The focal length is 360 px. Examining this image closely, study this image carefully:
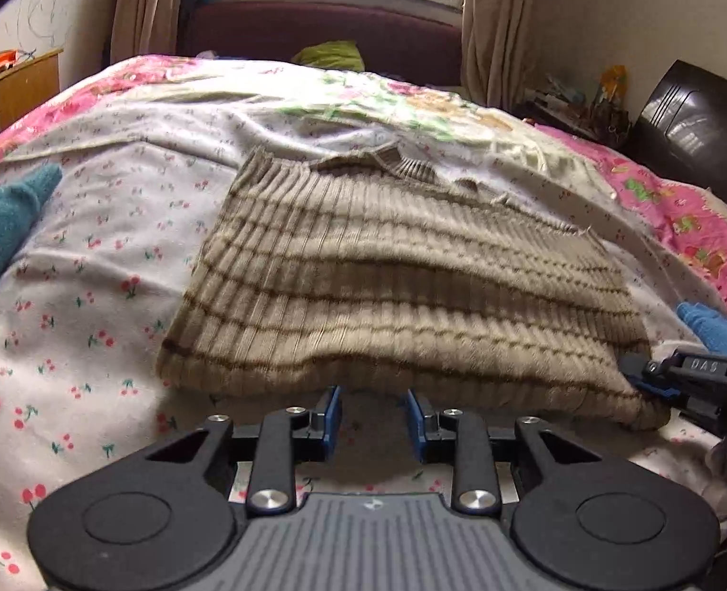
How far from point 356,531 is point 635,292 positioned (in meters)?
0.414

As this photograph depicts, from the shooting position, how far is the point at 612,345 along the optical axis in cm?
23.6

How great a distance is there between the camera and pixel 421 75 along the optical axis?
67.76 inches

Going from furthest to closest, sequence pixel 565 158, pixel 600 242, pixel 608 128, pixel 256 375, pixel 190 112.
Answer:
1. pixel 608 128
2. pixel 565 158
3. pixel 190 112
4. pixel 600 242
5. pixel 256 375

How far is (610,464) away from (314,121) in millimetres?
521

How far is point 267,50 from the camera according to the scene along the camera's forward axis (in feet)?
5.277

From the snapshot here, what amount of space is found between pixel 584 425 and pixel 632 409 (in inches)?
1.66

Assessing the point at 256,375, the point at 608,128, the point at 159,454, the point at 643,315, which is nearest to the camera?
the point at 159,454

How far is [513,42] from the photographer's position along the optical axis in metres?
1.417

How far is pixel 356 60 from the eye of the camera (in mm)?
1539

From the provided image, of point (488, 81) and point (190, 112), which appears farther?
point (488, 81)

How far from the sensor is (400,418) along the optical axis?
0.180 m

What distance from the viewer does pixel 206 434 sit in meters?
0.084

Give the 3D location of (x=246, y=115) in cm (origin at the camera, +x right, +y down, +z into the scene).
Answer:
(-17.5, -26.8, 45.8)

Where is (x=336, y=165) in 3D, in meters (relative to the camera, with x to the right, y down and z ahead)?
(-0.028, -0.131, 0.341)

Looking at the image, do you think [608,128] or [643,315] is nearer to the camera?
[643,315]

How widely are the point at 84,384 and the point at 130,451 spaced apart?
0.055 meters

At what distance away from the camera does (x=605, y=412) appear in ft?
0.611

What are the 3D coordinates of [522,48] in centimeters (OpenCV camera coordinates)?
(83.7, -134.2, 142.4)

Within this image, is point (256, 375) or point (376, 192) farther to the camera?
point (376, 192)

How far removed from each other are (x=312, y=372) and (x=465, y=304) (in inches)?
4.24

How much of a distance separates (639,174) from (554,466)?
98.3 centimetres

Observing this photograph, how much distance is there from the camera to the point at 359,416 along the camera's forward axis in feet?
0.582
